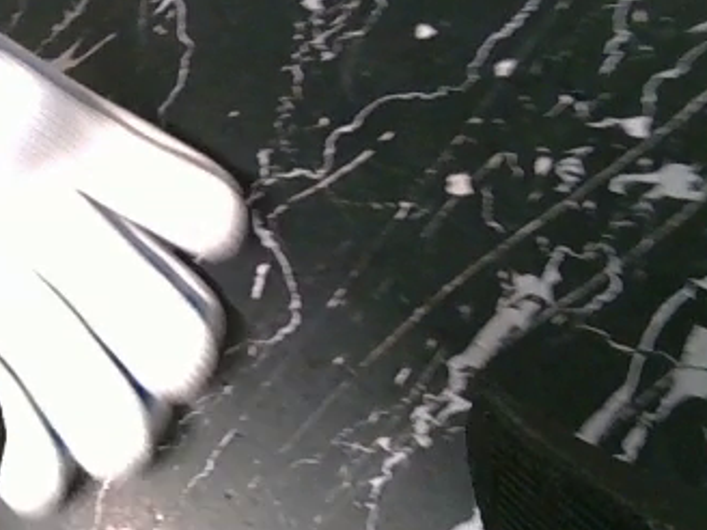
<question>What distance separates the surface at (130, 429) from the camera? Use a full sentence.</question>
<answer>The surface at (130, 429) is at a depth of 9.6 in.</answer>
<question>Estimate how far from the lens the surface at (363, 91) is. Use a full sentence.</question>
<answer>The z-distance from the camera to the surface at (363, 91) is 10.2 in.</answer>
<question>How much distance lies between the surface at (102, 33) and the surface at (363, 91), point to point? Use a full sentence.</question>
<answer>Measured point to point, the surface at (102, 33) and the surface at (363, 91) are 3.8 in apart.</answer>
